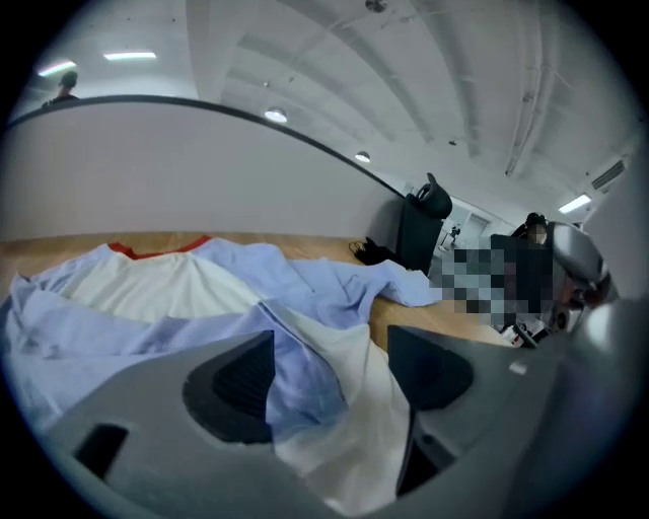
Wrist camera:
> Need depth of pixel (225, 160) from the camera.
About 23 cm
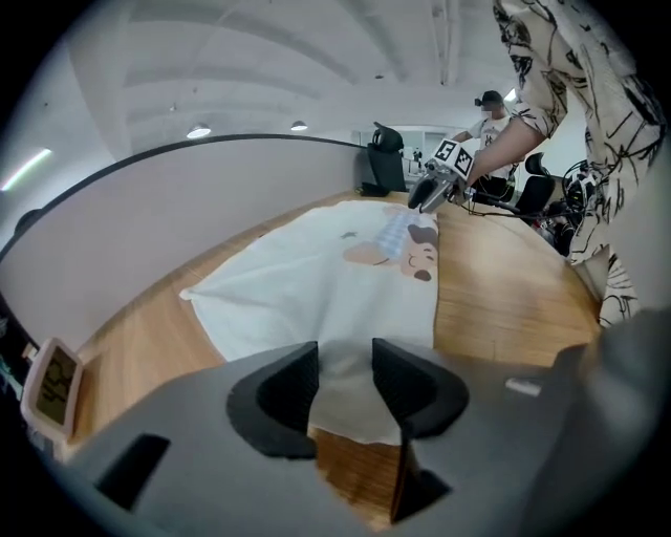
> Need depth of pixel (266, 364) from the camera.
About 6 cm
